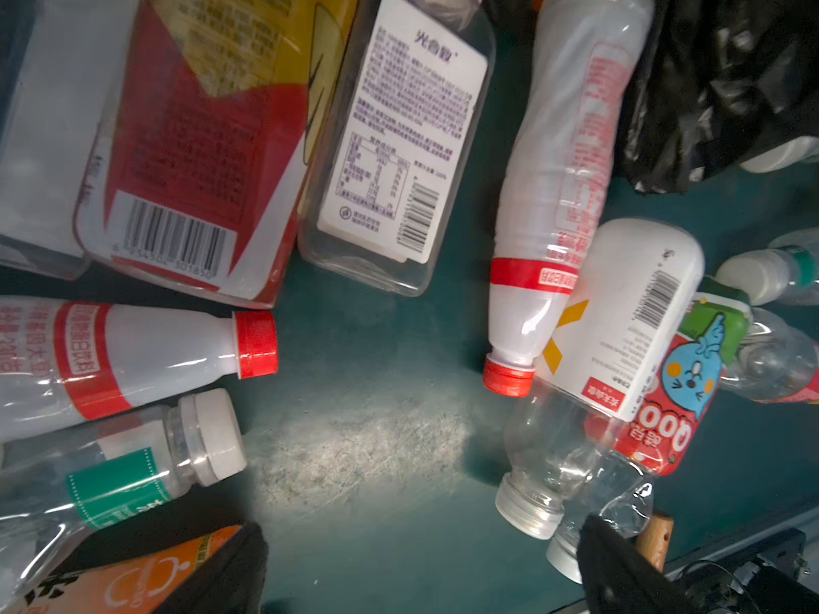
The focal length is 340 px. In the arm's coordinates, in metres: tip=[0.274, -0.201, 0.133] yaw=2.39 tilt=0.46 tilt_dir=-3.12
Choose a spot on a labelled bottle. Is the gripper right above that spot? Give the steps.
Labelled bottle: at (590, 37)
Where the gripper would land: (347, 390)
Gap right in the picture ≈ 0.110 m
Gap up in the picture ≈ 0.168 m
Picture right, in the arm's axes = (cos(yaw), sin(yaw)) = (cos(2.39), sin(2.39)) = (-0.731, 0.683)
Picture up, in the arm's axes = (-sin(yaw), cos(yaw)) = (-0.683, -0.731)
Move = gap right × picture right + gap up × picture up = 0.110 × (-0.731, 0.683) + 0.168 × (-0.683, -0.731) = (-0.195, -0.048) m
Target = tip + move = (0.274, -0.201) + (-0.195, -0.048) = (0.079, -0.249) m
Distance to move = √((-0.195)² + (-0.048)²) = 0.201 m
Lined up (within 0.02 m)? 0.201 ≥ 0.02, so no
